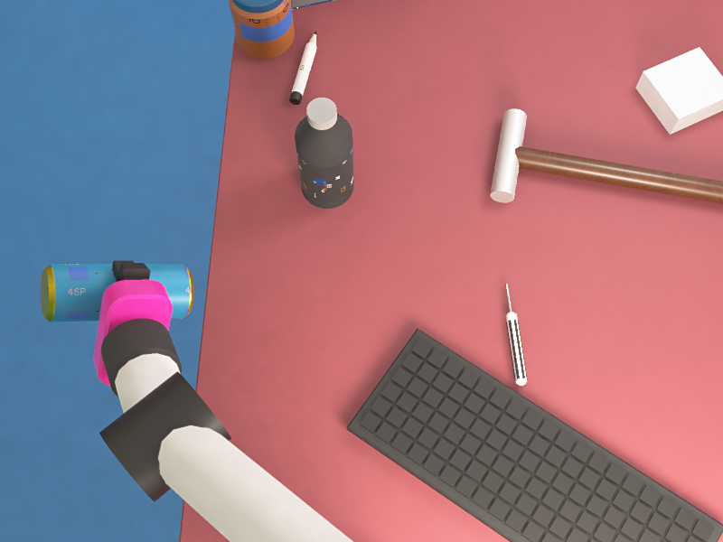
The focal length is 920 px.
In the real scene, the bottle at pixel x=324, y=154 and the box at pixel x=682, y=89 are separated by 44cm, point to point.
From the lens, the screwdriver at pixel x=515, y=344 is about 96cm away.
Between pixel x=229, y=518 and the box at pixel x=682, y=89, the more distant from the lens is the box at pixel x=682, y=89.
Measured from the camera, the closer of pixel x=590, y=517 and the hammer at pixel x=585, y=169 is pixel x=590, y=517.
The straight-line distance between the hammer at pixel x=585, y=169 and the screwdriver at pixel x=515, y=344 is 22cm.
